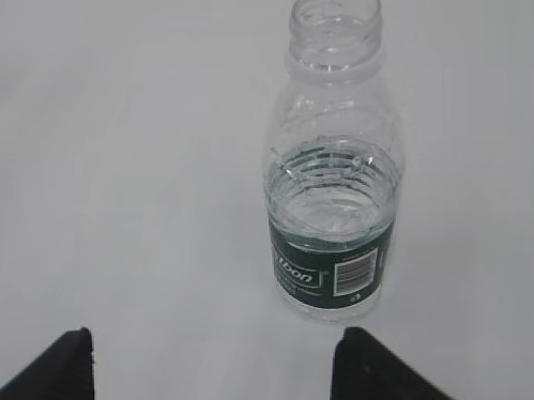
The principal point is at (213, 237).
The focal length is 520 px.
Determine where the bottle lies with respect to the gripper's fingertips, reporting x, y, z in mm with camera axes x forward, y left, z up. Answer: (84, -49, 54)
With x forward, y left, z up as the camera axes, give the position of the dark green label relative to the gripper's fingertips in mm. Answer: (124, -54, 5)
